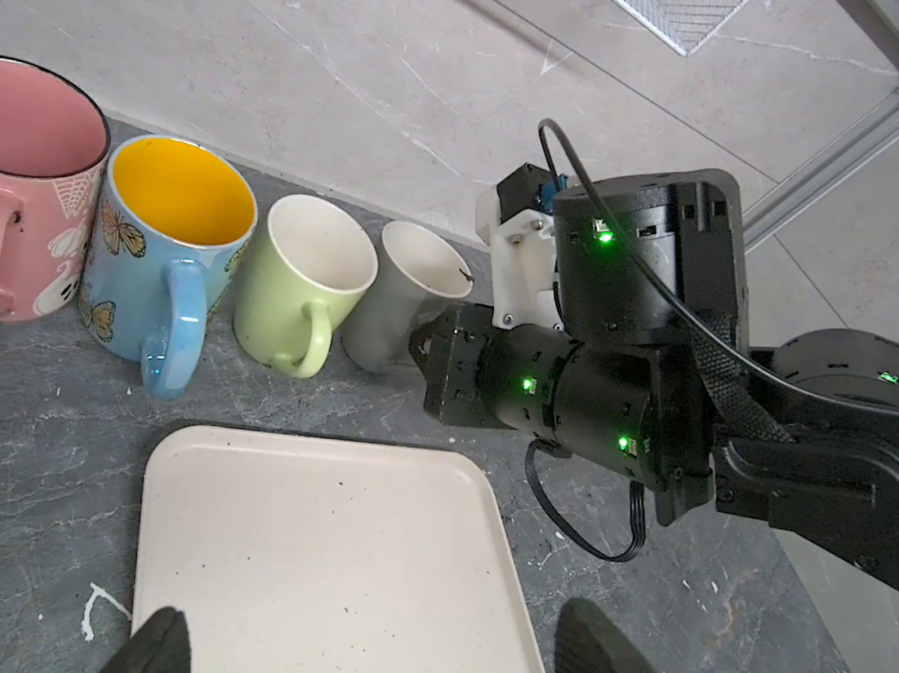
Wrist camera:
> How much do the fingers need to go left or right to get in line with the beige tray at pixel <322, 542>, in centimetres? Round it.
3 cm left
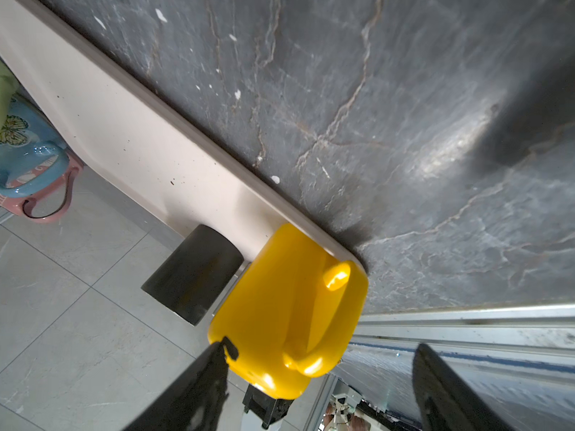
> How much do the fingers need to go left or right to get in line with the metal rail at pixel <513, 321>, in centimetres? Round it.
12 cm right
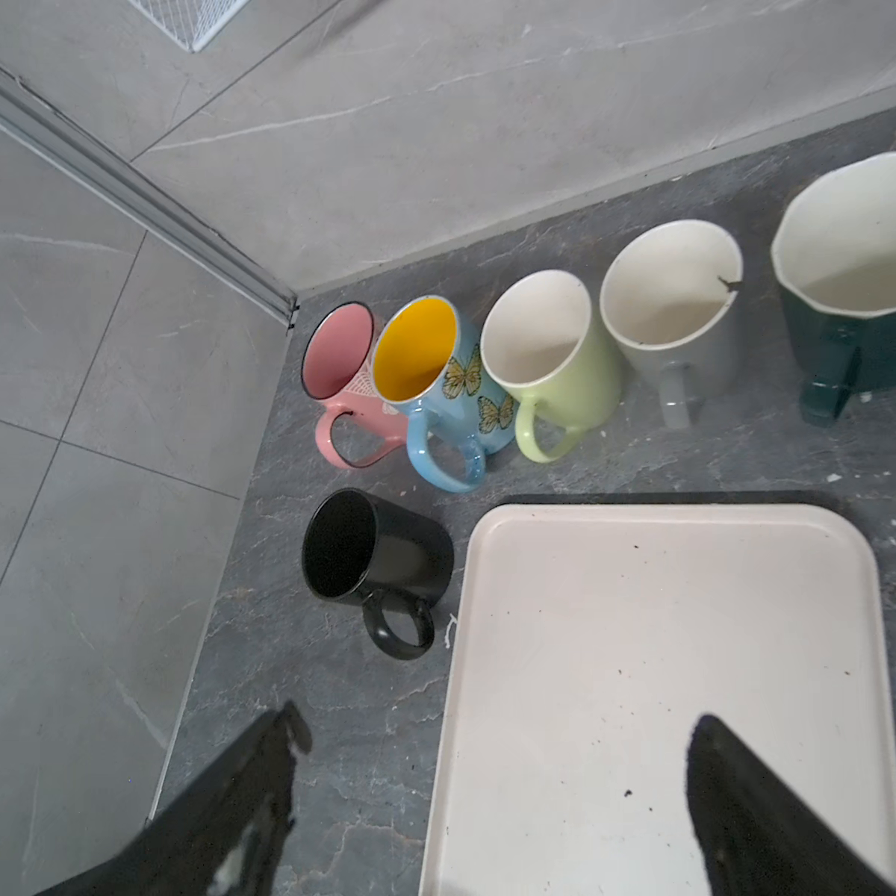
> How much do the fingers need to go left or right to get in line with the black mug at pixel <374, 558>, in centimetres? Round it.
8 cm left
